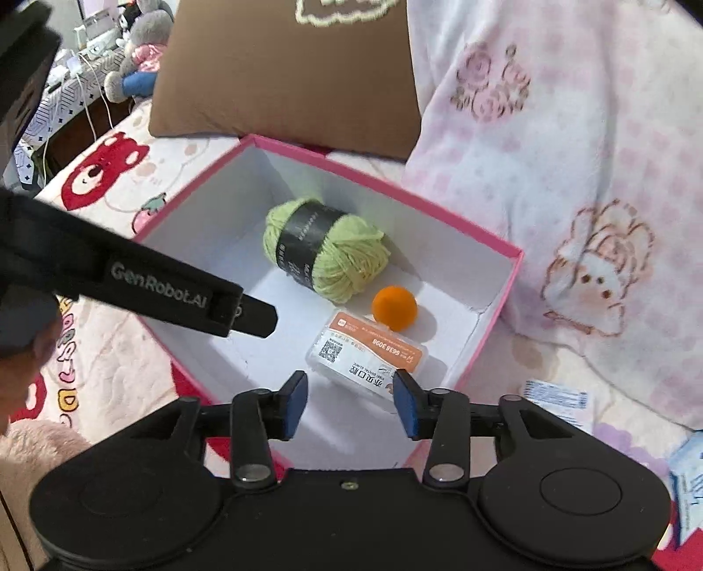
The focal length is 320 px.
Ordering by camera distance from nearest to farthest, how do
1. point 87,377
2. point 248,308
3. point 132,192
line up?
1. point 248,308
2. point 87,377
3. point 132,192

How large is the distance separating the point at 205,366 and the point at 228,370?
1.00 inches

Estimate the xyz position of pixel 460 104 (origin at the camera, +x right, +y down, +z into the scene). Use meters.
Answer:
(0.099, -0.176, 0.237)

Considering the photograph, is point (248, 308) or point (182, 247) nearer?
point (248, 308)

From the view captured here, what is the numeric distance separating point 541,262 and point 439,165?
0.404ft

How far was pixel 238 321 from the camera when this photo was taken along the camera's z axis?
13.2 cm

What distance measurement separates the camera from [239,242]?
14.65 inches

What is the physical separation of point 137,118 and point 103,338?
1.973 feet

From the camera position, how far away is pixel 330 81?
33.2 centimetres

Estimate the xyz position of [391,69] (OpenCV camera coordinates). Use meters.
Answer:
(0.047, -0.255, 0.287)

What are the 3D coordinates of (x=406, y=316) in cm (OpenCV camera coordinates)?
(5.1, 1.1, 28.0)

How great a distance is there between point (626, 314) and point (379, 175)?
0.324m

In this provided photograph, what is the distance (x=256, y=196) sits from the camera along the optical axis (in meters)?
0.359

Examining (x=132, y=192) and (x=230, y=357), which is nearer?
(x=230, y=357)

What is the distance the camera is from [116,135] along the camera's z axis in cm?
56.1

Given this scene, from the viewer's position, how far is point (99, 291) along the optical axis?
6.6 centimetres

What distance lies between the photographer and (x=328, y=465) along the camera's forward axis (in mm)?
253

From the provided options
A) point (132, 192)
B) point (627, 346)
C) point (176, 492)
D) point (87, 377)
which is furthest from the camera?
point (132, 192)

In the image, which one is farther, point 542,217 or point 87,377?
point 87,377

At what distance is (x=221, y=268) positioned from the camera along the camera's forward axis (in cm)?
35.7

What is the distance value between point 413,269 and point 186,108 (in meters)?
0.494

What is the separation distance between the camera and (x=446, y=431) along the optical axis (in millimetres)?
75

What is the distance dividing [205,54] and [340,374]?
0.541 m
